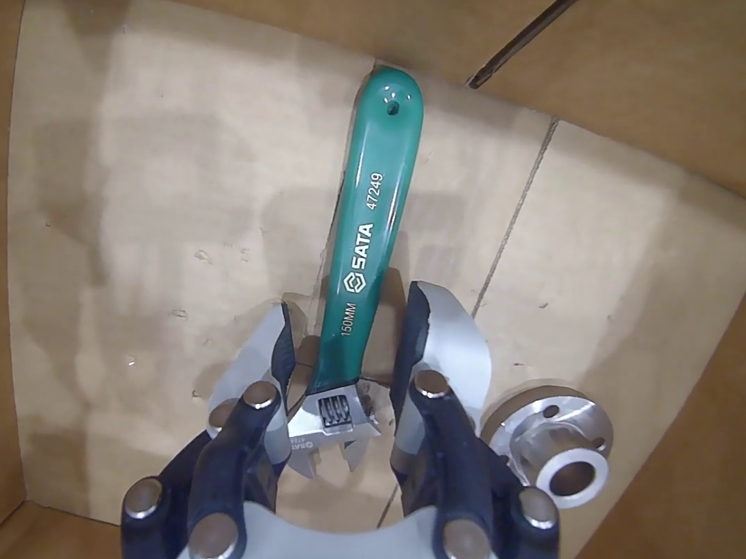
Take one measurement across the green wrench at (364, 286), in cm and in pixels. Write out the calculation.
Real size ≈ 12.9 cm
Endpoints: (330, 443), (410, 76)
Size in the image = √((410 - 330)² + (443 - 76)²) = 376 px
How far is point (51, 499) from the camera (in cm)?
15.3
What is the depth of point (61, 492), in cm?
15.1
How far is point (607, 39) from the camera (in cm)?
6.2
